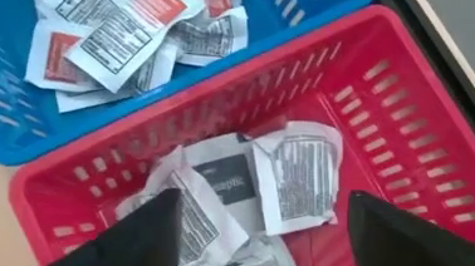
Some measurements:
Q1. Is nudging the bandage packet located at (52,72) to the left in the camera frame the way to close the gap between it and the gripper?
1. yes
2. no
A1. 2

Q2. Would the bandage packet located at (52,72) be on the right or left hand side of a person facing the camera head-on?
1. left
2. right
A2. 2

